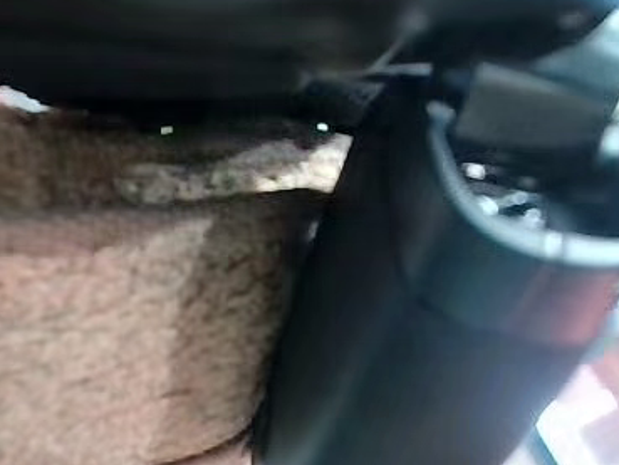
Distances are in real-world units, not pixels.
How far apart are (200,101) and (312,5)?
22mm

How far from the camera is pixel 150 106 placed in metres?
0.068

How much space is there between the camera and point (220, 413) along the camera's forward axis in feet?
0.261

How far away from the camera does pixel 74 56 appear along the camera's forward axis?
58mm

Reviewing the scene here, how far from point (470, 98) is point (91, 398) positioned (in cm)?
6.5

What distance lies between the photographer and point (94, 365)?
7.0 centimetres

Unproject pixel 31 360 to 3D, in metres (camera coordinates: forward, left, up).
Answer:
(0.066, 0.039, -0.018)

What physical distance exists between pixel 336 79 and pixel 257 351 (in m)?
0.042

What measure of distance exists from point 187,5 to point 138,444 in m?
0.063

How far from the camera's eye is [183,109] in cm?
7.0

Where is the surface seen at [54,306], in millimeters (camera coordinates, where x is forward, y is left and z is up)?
(64, 34, -10)

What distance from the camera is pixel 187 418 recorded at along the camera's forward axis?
7.8cm

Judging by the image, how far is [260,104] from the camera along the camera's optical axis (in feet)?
0.233

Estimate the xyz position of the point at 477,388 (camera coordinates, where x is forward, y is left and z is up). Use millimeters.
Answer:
(62, -20, -19)

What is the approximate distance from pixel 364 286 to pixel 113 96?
0.041 meters

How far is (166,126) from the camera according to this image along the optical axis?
0.235 feet

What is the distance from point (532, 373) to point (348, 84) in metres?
0.042

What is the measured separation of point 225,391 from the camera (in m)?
0.079
